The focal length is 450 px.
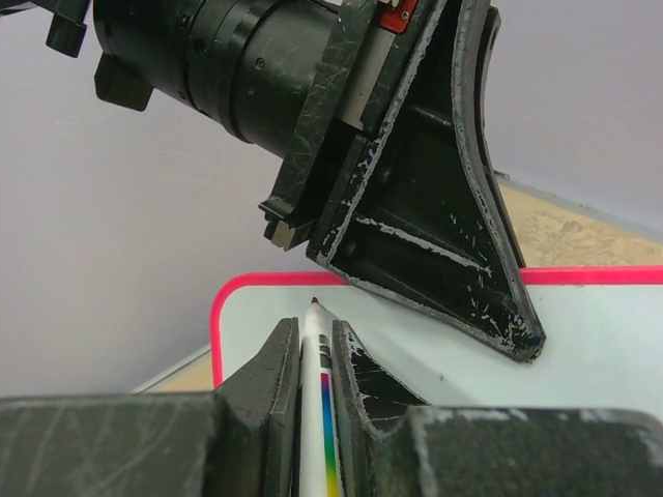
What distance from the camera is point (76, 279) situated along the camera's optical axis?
1.677 ft

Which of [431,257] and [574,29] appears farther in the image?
[574,29]

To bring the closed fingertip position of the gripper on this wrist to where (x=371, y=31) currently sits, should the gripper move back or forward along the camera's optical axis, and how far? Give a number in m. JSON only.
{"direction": "back", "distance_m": 0.019}

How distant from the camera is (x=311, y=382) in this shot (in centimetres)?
10.9

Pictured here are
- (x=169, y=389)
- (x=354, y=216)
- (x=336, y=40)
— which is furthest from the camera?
(x=169, y=389)

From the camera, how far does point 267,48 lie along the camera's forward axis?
148mm

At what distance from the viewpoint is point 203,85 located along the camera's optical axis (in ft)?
0.528

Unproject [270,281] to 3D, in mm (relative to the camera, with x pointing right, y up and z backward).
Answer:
(-27, -15, -202)

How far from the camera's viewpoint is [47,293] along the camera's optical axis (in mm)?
502

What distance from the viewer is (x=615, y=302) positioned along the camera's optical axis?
150 millimetres

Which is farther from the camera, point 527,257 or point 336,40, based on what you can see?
point 527,257

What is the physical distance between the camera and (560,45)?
51.6 cm

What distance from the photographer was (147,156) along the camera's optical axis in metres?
0.496

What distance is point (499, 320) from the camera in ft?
0.507

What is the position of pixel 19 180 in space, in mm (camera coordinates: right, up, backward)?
(-315, 68, -445)

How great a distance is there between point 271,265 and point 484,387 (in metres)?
0.493

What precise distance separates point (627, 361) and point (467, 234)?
6.7 cm

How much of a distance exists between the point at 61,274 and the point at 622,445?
0.572m

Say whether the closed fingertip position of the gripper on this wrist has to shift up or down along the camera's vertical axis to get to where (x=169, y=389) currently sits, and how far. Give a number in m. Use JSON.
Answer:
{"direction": "down", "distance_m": 0.149}

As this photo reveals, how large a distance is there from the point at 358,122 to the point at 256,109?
0.040 metres

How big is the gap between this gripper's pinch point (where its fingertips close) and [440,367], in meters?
0.054

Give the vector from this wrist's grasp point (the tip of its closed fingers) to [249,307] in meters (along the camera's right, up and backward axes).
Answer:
(-0.034, 0.001, -0.058)

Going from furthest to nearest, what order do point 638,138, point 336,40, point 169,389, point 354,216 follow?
point 169,389 > point 638,138 > point 354,216 > point 336,40

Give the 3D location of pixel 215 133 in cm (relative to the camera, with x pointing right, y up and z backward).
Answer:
(-13.5, 13.4, -52.3)

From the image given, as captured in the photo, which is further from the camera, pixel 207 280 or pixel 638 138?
pixel 207 280

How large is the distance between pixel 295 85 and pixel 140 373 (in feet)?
1.848

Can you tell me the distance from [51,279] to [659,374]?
551 millimetres
